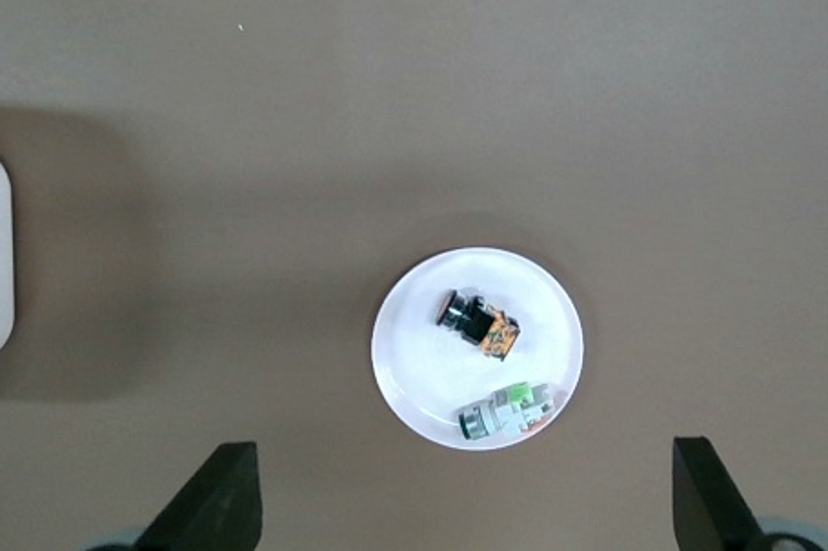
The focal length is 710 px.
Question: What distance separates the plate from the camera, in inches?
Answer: 24.8

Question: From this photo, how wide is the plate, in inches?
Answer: 7.3

